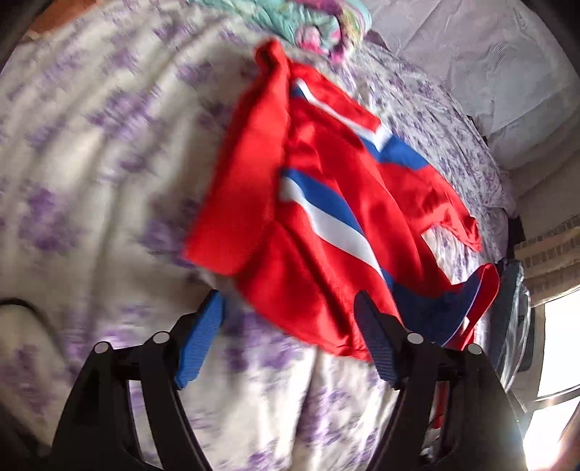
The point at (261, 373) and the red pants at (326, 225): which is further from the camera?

The red pants at (326, 225)

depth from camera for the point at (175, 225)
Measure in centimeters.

12.0 centimeters

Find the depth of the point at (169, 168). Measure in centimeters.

12.6 centimeters

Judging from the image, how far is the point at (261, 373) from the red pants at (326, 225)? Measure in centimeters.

9.8 centimeters

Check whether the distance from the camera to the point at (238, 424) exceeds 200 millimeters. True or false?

False

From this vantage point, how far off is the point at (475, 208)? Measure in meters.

0.525 meters

